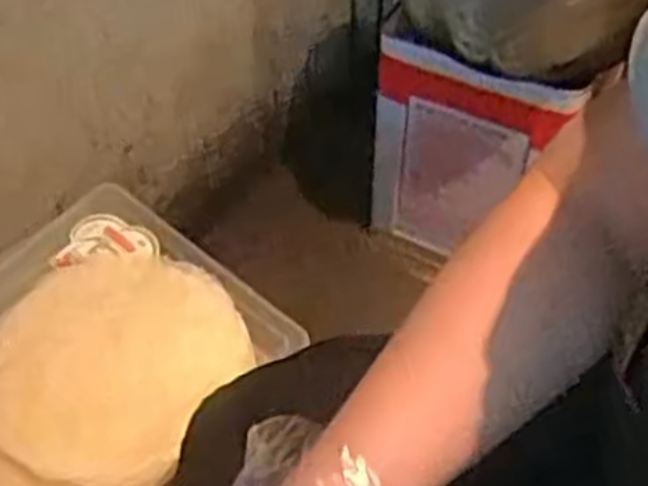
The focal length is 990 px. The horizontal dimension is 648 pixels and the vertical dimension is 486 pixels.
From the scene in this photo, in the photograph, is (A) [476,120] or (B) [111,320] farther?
(A) [476,120]

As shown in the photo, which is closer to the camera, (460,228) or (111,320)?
(111,320)

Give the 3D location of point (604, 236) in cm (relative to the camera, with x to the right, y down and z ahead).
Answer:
(11.3, -0.3, 41.5)

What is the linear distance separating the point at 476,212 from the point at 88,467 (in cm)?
61.1

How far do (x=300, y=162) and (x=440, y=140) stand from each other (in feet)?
1.03

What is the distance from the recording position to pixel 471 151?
117.7 cm

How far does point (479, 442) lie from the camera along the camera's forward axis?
0.43m

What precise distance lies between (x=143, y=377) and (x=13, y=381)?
11.5 cm

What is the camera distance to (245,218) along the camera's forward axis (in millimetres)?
1399

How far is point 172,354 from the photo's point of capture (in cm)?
89.8

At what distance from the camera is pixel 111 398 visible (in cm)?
86.4

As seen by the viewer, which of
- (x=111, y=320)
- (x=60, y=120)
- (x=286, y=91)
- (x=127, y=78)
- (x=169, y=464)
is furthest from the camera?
(x=286, y=91)

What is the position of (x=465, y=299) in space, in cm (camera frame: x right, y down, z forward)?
(6.1, 2.4, 43.5)

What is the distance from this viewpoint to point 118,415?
2.817 feet

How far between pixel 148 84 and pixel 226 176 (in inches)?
9.32

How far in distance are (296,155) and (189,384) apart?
61.1cm

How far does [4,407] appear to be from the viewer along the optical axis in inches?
33.37

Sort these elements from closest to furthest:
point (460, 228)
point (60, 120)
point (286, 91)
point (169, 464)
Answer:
point (169, 464) → point (60, 120) → point (460, 228) → point (286, 91)

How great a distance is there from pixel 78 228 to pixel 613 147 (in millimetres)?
666

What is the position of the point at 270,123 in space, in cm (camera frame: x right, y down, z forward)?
(-7.5, -16.7, 138.3)

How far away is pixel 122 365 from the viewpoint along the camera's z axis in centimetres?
88.6

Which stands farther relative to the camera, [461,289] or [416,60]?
[416,60]

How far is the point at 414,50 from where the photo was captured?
108.3cm
